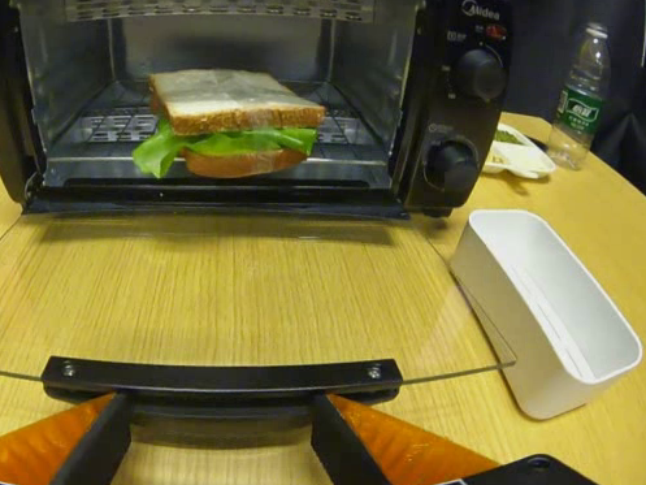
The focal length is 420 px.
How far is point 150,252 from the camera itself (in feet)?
0.86

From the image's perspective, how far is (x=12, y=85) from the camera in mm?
191

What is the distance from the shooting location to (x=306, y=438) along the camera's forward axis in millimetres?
175

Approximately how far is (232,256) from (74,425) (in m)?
0.18

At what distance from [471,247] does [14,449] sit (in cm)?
25.3

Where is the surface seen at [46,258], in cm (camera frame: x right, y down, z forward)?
(-18.7, 1.5, 23.8)

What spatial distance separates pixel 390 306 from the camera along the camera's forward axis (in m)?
0.25

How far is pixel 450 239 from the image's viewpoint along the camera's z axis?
321 millimetres

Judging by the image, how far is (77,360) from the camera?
5.42 inches

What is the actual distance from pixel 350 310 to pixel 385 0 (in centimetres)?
22.0

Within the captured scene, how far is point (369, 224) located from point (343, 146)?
7.3 cm

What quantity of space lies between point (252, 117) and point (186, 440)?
0.684 ft

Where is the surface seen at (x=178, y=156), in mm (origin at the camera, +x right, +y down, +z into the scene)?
(-94, -65, 257)

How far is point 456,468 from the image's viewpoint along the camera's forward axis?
3.65 inches

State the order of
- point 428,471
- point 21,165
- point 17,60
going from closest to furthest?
point 428,471, point 17,60, point 21,165

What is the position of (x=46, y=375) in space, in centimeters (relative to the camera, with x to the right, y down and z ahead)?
(-10.4, 6.2, 12.7)

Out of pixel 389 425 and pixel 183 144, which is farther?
pixel 183 144

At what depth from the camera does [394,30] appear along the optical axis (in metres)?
0.25

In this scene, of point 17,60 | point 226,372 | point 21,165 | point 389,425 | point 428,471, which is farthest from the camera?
point 21,165

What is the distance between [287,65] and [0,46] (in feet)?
1.11

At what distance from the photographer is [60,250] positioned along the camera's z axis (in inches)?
9.75

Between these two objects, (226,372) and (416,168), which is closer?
(226,372)
